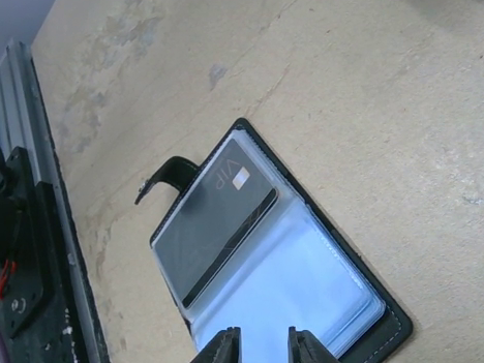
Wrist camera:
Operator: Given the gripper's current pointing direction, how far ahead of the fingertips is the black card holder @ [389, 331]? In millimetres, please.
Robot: 14 mm.
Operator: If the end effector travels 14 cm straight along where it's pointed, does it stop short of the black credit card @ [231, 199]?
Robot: No.
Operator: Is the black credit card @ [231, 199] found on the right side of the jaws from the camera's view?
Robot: No.
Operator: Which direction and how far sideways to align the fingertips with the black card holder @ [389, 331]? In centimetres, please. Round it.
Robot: 5 cm right.
